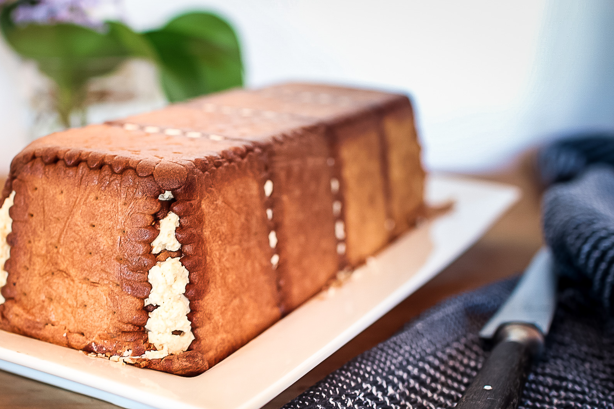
Camera-wise, the blurred green leaf near (x=196, y=55) or the spot at (x=109, y=196), which is closer?
spot at (x=109, y=196)
Camera-wise, the spot at (x=90, y=91) or the knife near (x=496, y=381), which is closer?
knife near (x=496, y=381)
Camera-wise, the spot at (x=346, y=173) or the spot at (x=163, y=317), which is closer?
spot at (x=163, y=317)
Give an estimate of the distance between the knife near (x=496, y=381) and the rectangular cake near (x=198, y=218). (Unit: m) Leave out the unit.
0.118
Estimate the distance from the camera to the rectangular cake near (x=198, y=218). (Unit: m) Leave out the unit.
0.337
